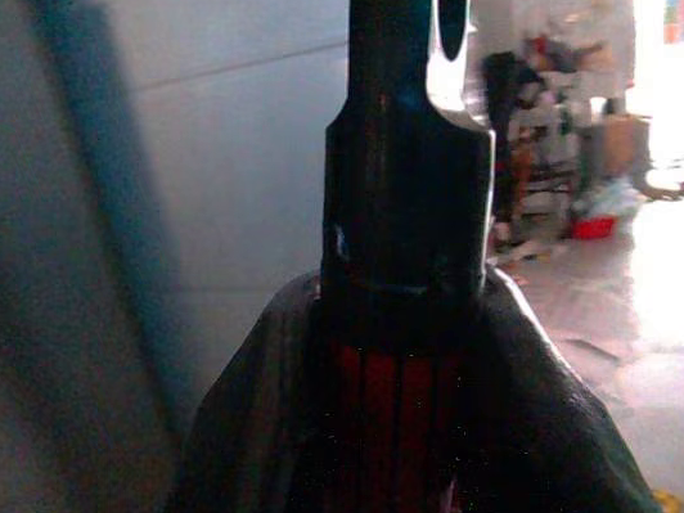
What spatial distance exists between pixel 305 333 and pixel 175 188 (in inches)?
22.60

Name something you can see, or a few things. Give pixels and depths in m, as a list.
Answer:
- red handle [383, 471]: 0.076 m

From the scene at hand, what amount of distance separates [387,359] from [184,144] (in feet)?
1.834

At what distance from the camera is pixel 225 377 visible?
68mm

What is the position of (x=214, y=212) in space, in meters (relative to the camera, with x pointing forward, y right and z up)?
(0.599, -0.145, 0.049)

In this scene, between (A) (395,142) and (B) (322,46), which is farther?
(B) (322,46)

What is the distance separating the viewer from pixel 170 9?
0.530 meters

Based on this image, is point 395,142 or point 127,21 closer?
point 395,142

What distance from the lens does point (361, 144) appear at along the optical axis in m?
0.065

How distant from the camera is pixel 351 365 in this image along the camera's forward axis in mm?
73

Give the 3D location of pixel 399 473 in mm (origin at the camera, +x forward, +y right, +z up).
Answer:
(76, 8, -32)

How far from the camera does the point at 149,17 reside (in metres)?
0.542

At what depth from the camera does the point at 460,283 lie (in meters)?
0.068

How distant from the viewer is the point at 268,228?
22.69 inches

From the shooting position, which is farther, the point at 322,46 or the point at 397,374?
the point at 322,46

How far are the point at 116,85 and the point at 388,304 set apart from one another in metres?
0.609

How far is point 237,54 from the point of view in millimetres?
520

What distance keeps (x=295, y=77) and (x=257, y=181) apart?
0.117 metres
